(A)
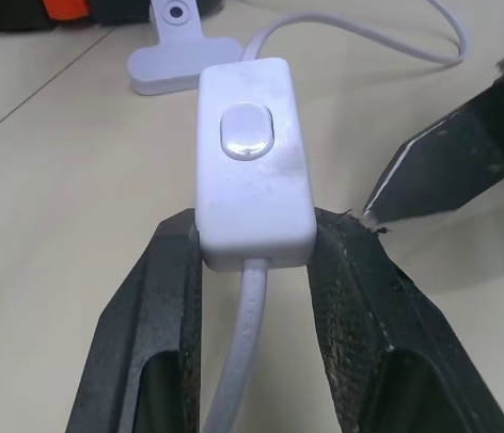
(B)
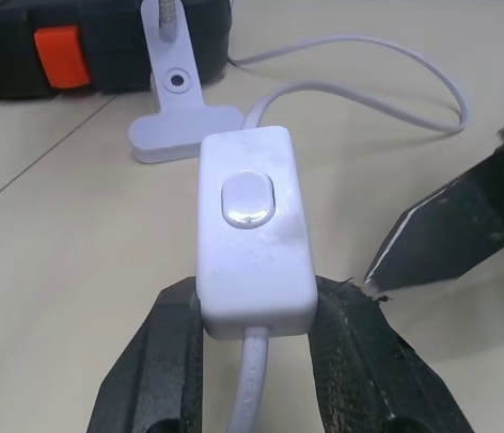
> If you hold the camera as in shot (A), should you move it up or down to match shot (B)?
up
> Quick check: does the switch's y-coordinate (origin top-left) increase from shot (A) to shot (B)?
yes
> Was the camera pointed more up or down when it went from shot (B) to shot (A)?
down
